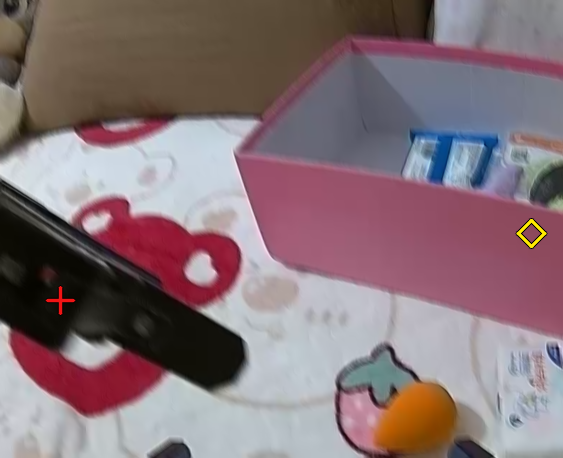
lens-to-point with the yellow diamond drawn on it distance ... 28.8 centimetres
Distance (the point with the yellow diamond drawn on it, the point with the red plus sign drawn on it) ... 26.6 centimetres
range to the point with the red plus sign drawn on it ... 10.5 centimetres
